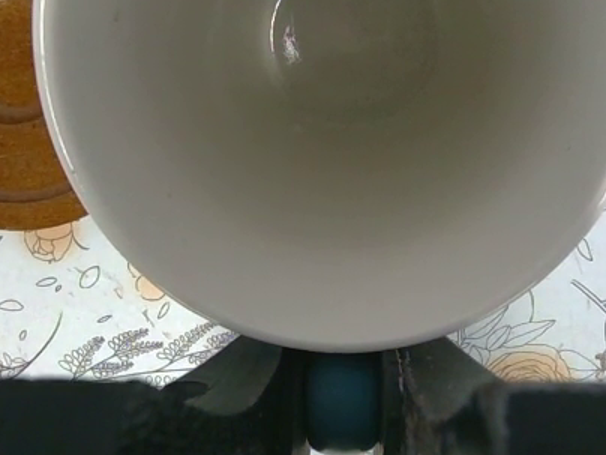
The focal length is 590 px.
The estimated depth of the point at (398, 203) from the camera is 10.3 cm.
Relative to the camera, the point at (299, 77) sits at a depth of 15.2 cm.
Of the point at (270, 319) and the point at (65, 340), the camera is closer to the point at (270, 319).
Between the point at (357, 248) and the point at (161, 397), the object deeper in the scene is the point at (357, 248).
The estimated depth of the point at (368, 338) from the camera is 8.8 cm.
